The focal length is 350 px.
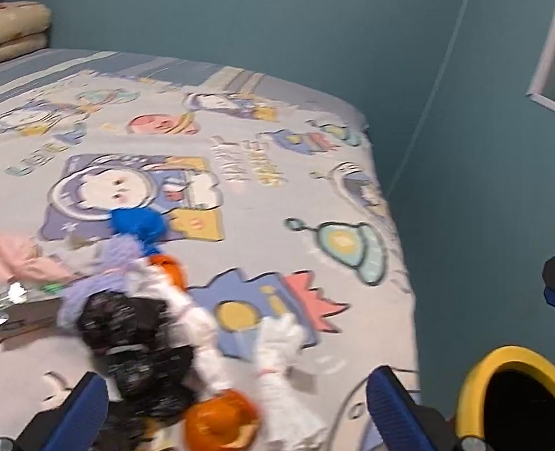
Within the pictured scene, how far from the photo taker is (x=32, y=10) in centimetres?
127.8

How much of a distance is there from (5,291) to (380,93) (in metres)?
1.690

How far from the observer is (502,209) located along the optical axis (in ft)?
2.648

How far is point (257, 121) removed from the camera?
88.1cm

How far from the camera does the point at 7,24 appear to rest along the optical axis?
1.118m

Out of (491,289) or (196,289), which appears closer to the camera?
(196,289)

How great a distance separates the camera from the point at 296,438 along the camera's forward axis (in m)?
0.235

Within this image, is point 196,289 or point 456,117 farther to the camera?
point 456,117

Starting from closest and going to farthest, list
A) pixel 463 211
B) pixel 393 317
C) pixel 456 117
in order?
pixel 393 317 < pixel 463 211 < pixel 456 117

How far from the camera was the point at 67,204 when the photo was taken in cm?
44.0

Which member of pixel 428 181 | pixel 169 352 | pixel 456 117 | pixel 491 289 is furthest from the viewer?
pixel 428 181

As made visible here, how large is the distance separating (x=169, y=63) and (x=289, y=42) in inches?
22.11

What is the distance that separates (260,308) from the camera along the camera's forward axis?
37.7 centimetres

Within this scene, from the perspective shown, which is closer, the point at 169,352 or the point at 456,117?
the point at 169,352

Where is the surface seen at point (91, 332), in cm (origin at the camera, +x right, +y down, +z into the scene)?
(-14.2, 7.9, 23.4)

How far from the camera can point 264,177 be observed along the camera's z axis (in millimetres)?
631

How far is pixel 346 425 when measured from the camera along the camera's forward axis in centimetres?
27.7

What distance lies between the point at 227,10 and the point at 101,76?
0.759m

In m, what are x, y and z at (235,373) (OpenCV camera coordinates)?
(-0.037, 0.133, 0.297)

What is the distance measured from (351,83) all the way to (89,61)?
1.192 m

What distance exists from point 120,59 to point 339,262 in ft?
4.800

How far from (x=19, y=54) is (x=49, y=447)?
197.5 cm

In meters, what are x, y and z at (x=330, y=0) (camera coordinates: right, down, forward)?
(0.272, -1.053, 1.386)
